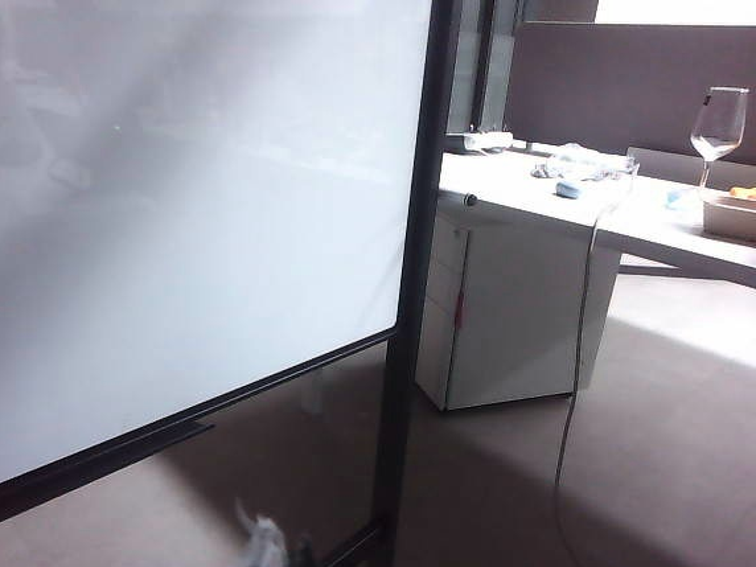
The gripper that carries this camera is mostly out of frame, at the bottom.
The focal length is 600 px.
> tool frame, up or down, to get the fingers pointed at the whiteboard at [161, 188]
down
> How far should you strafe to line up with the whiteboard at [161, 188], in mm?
left: 139 mm
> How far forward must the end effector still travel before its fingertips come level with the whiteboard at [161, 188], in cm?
40.0 cm
